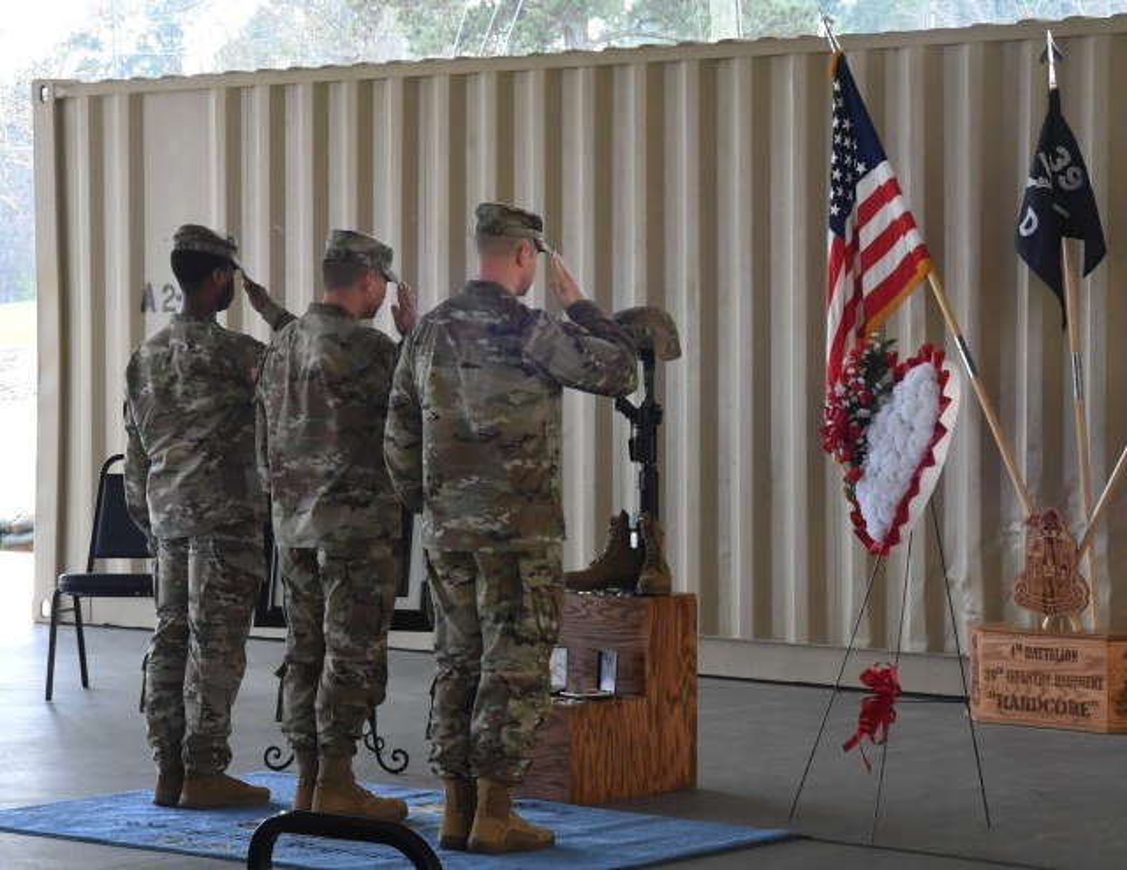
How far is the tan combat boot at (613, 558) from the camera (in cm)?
981.0
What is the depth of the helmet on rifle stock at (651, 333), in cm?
979.3
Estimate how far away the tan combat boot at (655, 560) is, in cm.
960.5
